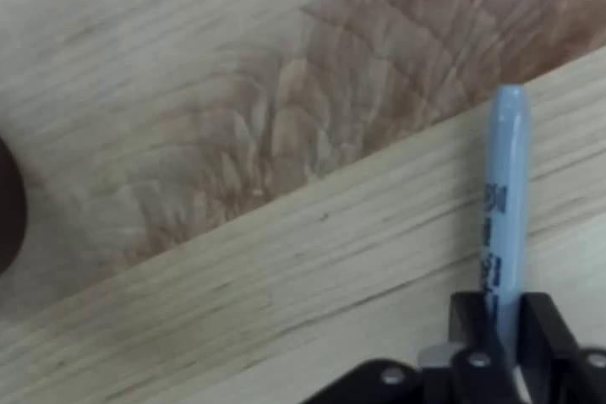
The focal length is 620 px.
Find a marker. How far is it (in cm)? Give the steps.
Position in the image: (510, 116)
Opposite edges: (481, 225), (526, 227)
Size in the image = sqrt((526 - 481)^2 + (227 - 225)^2) = 45 px
True size: about 1.2 cm
Depth = focal length * true size / size in the image = 620 * 1.2 / 45 = 16.5 cm
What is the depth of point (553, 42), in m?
0.166
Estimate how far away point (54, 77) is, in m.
0.166
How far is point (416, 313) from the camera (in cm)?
18.6
